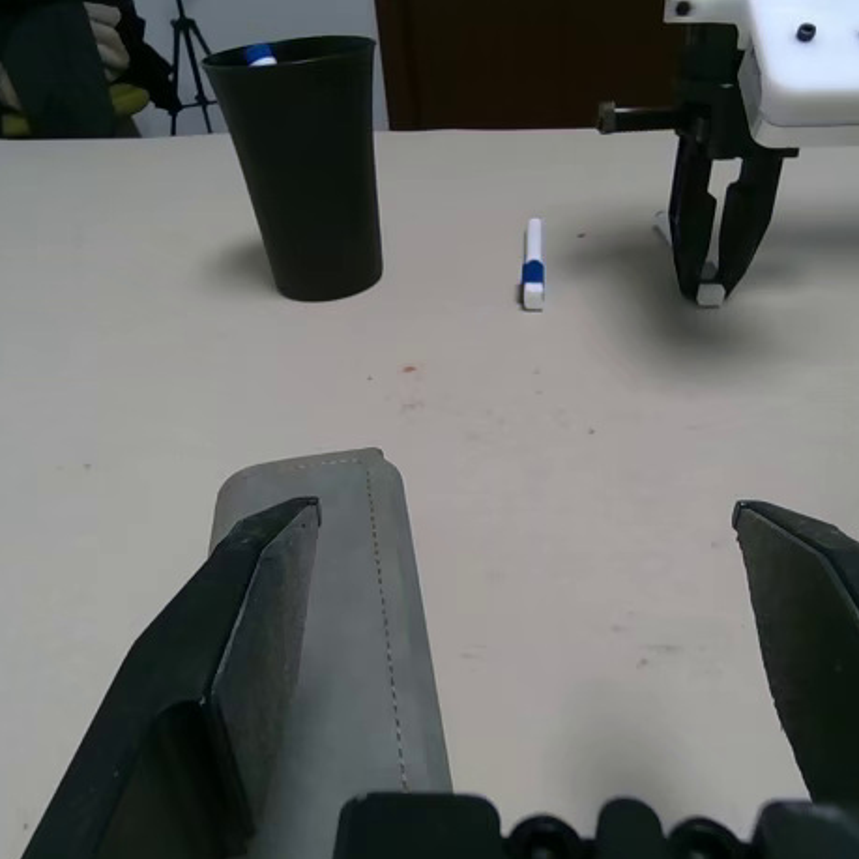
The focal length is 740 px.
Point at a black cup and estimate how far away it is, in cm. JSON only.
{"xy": [300, 115], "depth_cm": 32.9}
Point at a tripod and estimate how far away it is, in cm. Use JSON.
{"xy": [188, 32], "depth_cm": 212.7}
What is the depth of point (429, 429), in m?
0.287
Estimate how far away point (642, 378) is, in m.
0.305
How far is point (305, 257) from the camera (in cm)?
37.5
